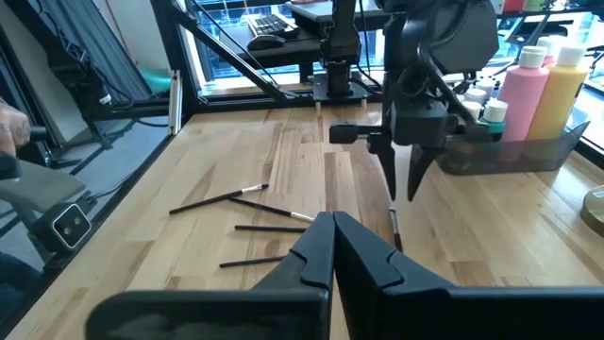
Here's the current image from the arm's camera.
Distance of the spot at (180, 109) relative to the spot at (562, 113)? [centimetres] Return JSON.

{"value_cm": 69.0}

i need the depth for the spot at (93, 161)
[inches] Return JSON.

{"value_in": 90.2}

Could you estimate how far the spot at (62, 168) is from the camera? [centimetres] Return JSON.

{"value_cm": 223.7}

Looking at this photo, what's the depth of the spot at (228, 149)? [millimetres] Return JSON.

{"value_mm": 580}

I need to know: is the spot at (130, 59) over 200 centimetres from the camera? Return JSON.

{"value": true}

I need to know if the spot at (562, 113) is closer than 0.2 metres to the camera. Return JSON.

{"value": false}

